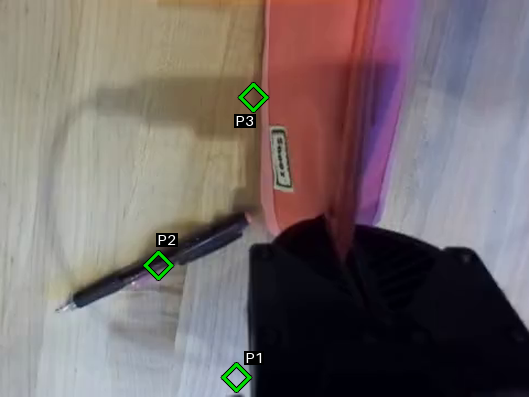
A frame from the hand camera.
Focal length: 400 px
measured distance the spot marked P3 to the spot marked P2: 0.128 meters
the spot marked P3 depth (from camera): 0.264 meters
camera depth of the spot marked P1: 0.285 meters
